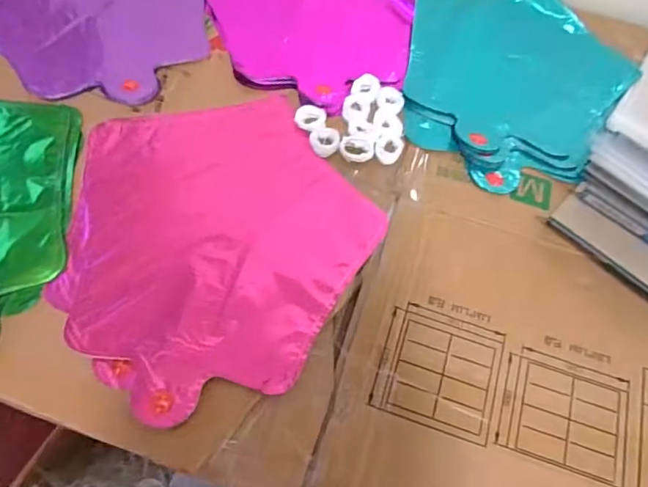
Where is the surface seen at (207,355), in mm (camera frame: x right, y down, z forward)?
(-80, 77, 327)

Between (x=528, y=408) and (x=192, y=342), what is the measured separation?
23.6 cm

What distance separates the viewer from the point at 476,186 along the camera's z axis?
1.335 feet

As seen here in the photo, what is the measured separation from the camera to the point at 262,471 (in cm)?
30.6

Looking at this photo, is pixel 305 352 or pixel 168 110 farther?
pixel 168 110

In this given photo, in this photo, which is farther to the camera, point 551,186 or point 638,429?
point 551,186

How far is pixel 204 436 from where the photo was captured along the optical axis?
307 millimetres

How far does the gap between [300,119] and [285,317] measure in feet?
0.602

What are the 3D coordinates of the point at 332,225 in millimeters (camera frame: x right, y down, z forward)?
(7, -14, 378)

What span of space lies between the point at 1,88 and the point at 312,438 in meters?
0.413

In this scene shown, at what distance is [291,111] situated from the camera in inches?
17.24

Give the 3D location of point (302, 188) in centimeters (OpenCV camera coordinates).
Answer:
(-1.8, -4.5, 39.5)

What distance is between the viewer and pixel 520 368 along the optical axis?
341 mm

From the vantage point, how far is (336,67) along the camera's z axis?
463 millimetres

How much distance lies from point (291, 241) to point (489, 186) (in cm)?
17.6

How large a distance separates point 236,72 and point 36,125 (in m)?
0.183

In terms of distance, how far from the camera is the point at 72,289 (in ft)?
1.149

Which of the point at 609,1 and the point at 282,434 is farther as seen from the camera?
the point at 609,1

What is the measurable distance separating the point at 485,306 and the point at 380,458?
5.26 inches

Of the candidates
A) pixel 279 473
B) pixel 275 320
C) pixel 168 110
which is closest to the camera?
pixel 279 473

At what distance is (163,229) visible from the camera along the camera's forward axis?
381 mm

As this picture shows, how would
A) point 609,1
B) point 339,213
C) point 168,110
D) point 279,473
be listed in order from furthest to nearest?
1. point 609,1
2. point 168,110
3. point 339,213
4. point 279,473

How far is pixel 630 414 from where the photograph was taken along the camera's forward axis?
331 mm
